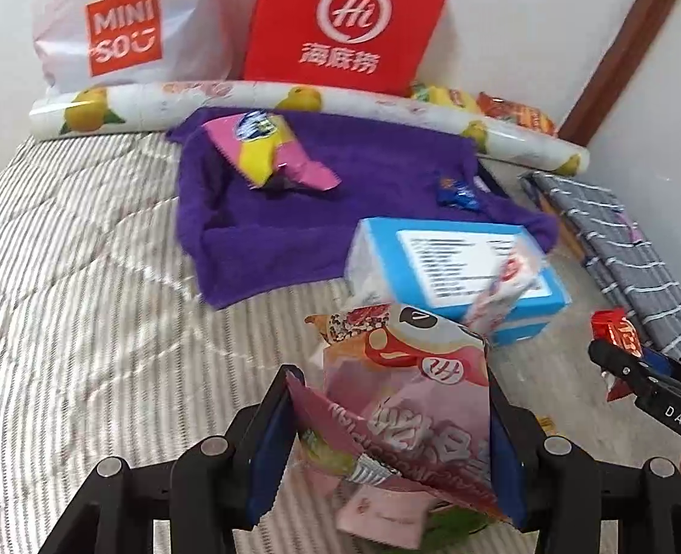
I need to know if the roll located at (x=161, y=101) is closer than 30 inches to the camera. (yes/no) Yes.
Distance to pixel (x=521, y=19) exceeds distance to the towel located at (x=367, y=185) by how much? 4.0 inches.
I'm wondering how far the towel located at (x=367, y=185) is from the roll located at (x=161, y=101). 9.6 inches.
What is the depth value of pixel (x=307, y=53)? 15.5 inches.
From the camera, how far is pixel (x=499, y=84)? 23.2 inches.
